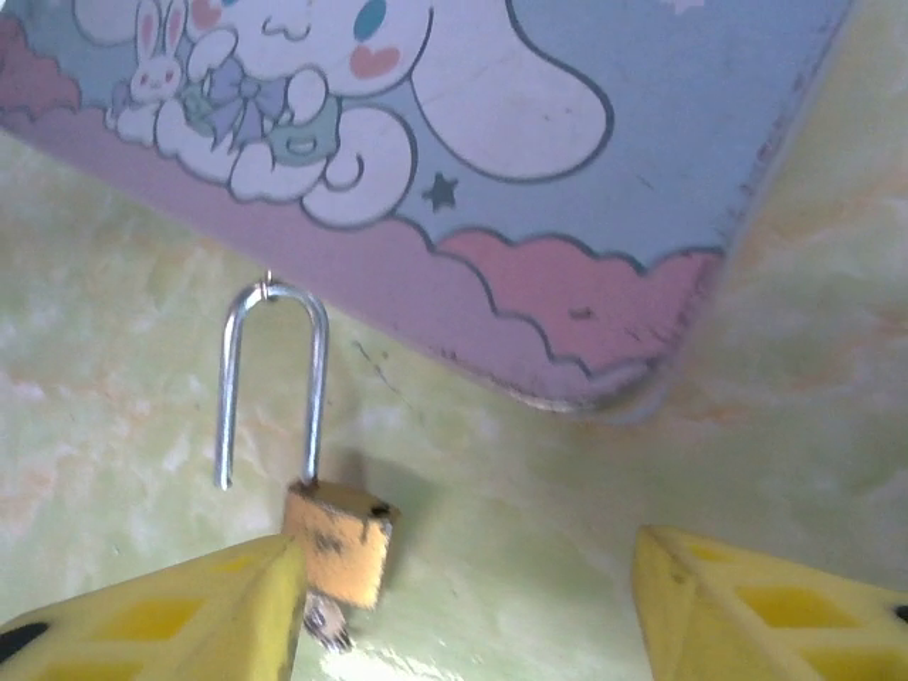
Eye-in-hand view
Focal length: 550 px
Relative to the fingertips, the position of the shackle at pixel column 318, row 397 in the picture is higher.
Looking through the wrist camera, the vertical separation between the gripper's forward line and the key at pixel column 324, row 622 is 6.4 centimeters down.
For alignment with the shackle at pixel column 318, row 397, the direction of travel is left.
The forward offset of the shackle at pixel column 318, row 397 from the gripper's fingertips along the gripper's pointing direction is 7.2 centimeters.
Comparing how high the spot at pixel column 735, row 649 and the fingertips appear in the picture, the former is lower.
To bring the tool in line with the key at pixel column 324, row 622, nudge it left.
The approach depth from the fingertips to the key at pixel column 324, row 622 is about 3.7 centimeters.
